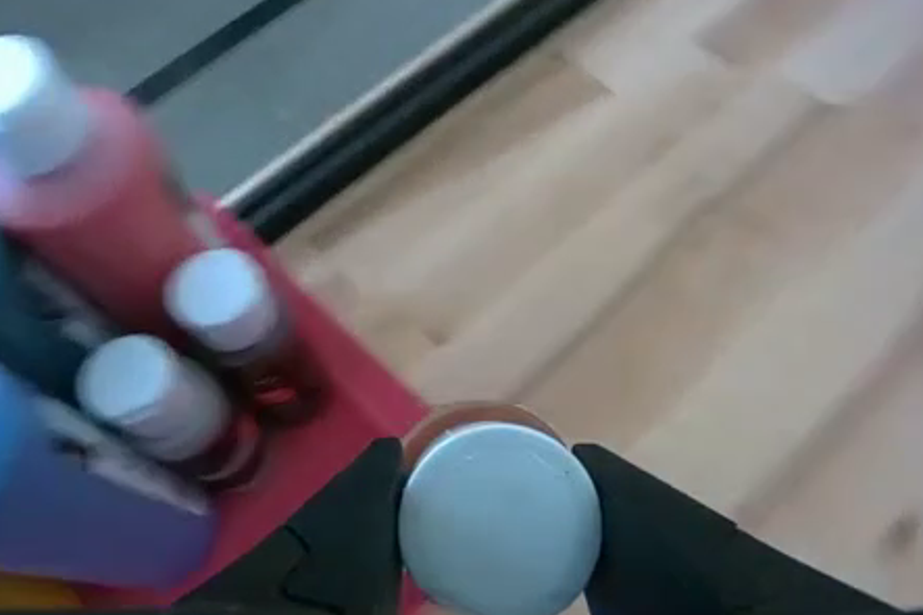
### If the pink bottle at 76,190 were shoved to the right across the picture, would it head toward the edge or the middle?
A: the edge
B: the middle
B

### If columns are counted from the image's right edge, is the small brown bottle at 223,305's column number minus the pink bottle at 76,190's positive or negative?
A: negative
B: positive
A

